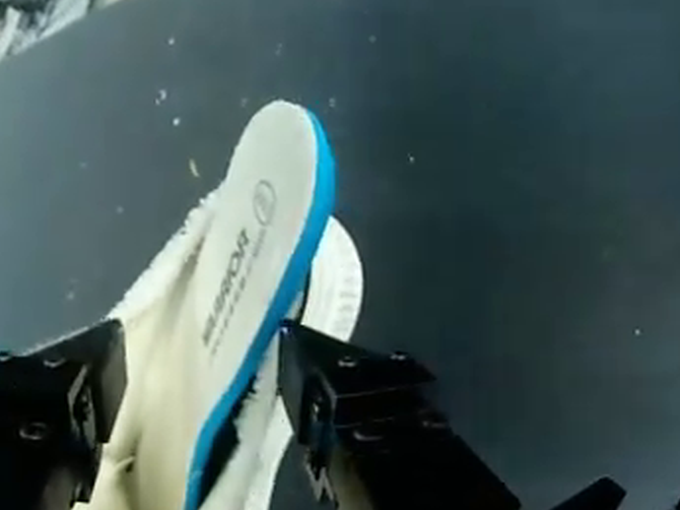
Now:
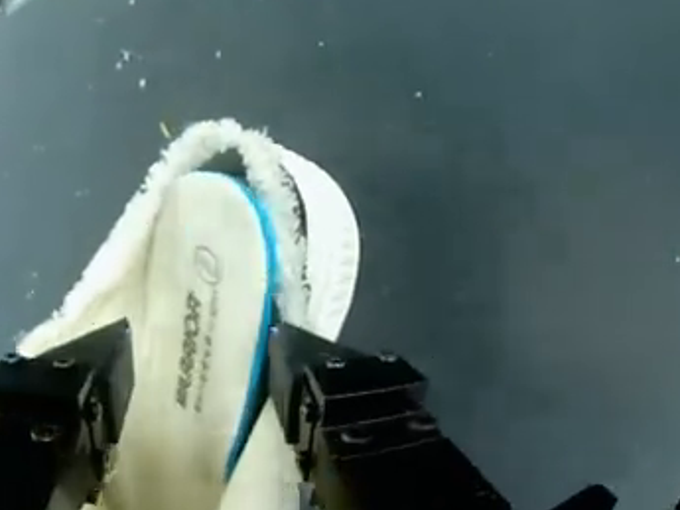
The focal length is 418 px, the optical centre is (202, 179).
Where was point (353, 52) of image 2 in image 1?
[364, 110]
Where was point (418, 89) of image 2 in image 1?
[418, 150]
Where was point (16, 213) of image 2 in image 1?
[61, 222]
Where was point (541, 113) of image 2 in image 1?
[528, 180]
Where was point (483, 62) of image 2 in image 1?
[480, 127]
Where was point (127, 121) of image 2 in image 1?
[164, 151]
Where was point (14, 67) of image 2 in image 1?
[63, 85]
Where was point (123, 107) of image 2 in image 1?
[161, 138]
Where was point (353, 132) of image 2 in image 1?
[357, 185]
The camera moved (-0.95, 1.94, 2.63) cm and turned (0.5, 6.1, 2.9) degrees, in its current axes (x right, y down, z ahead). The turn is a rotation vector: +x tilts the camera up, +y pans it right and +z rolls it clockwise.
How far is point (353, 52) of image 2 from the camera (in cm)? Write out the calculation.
Same point in image 1: (364, 110)
Lens distortion: too large to triangulate
Depth by eye: about 15.8 cm
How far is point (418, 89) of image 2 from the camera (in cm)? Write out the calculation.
Same point in image 1: (418, 150)
Lens distortion: too large to triangulate
Depth by eye: about 14.1 cm
